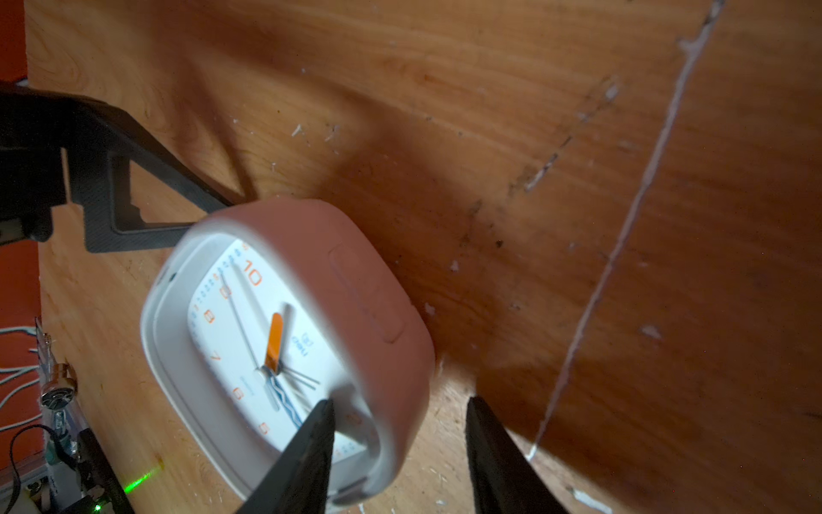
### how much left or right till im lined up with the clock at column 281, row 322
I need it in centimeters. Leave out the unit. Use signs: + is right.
-4.6

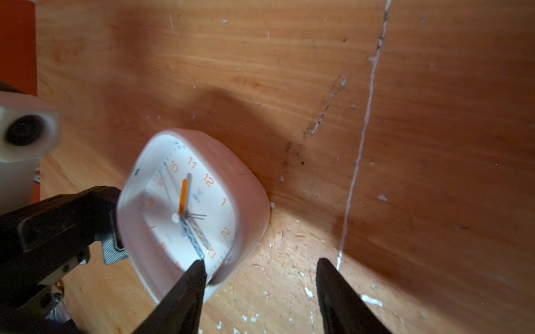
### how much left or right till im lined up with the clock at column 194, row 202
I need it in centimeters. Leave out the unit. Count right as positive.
-5.0

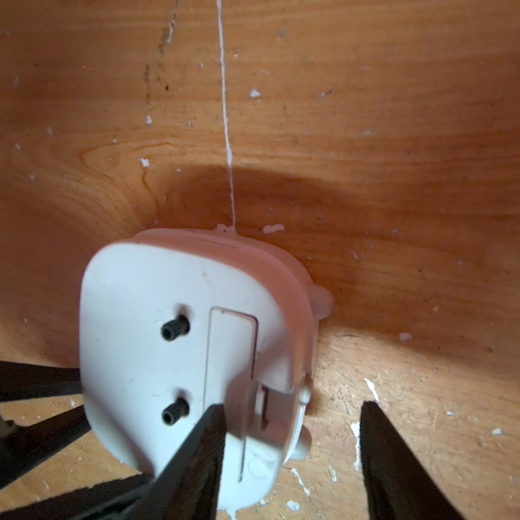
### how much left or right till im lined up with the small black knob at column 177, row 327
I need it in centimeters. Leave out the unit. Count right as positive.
-4.0

